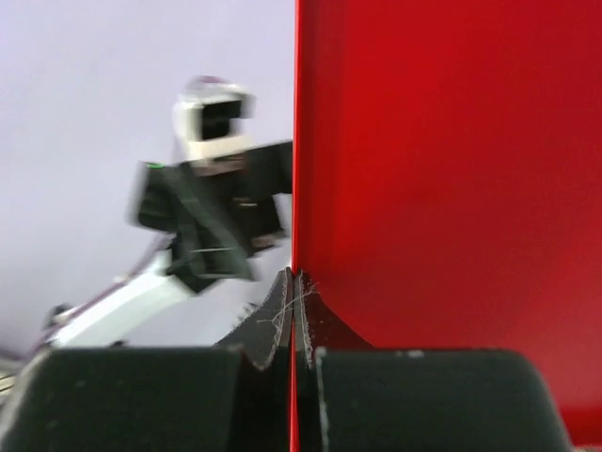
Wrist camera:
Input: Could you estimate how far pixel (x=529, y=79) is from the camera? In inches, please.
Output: around 6.4 in
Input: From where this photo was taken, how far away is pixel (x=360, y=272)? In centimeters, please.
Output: around 18.0 cm
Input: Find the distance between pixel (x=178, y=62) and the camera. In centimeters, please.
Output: around 72.1 cm
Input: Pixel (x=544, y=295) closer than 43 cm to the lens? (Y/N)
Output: Y
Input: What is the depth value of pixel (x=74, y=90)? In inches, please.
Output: around 26.1 in
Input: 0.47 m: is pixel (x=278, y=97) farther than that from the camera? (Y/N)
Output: Y
